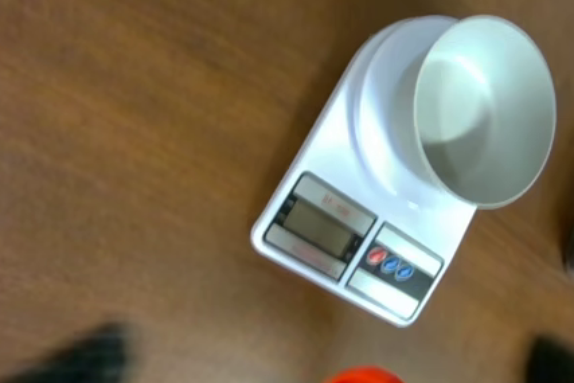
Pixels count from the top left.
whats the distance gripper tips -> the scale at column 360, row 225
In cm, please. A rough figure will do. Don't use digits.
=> twenty-two centimetres
